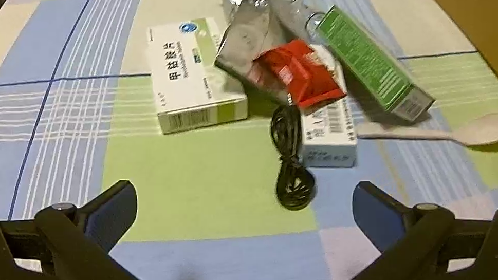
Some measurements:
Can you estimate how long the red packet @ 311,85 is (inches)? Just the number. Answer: 2.2
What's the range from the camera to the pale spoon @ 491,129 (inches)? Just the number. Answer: 11.4
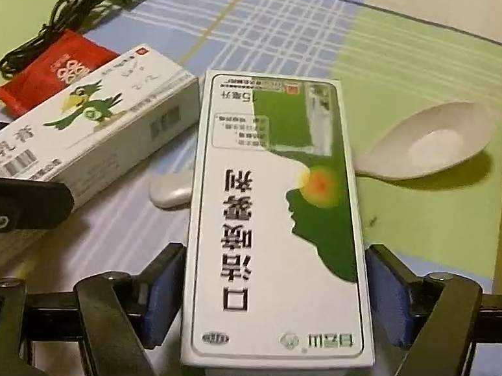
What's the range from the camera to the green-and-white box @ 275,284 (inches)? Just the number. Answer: 4.8
